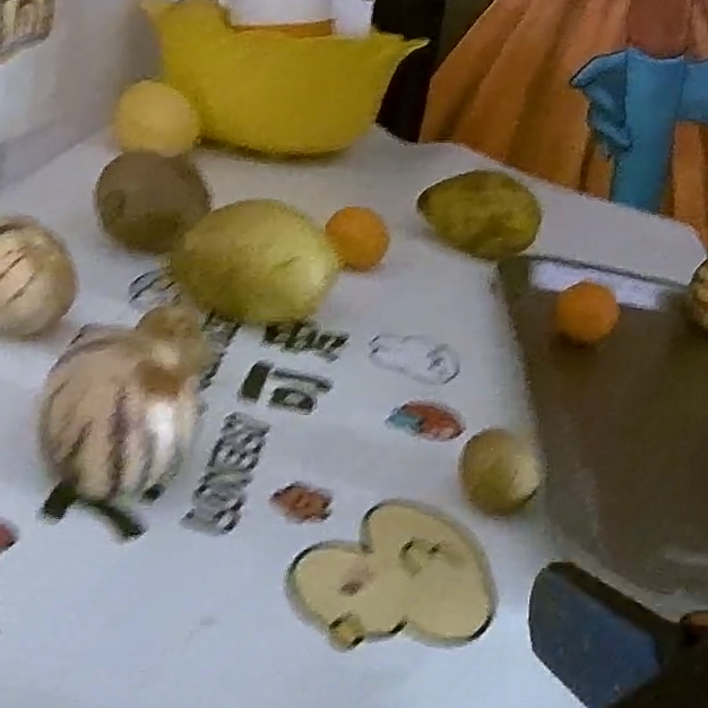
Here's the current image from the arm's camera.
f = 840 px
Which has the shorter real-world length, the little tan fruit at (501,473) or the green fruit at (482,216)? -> the little tan fruit
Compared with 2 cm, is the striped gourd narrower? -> no
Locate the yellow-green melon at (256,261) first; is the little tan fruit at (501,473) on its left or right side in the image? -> right
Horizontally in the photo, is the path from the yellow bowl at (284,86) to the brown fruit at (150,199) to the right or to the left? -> left
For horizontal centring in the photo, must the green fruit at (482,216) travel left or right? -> left
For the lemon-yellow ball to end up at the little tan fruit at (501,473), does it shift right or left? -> right
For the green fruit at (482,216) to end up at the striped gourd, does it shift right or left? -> left
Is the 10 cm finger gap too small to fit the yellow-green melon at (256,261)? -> no
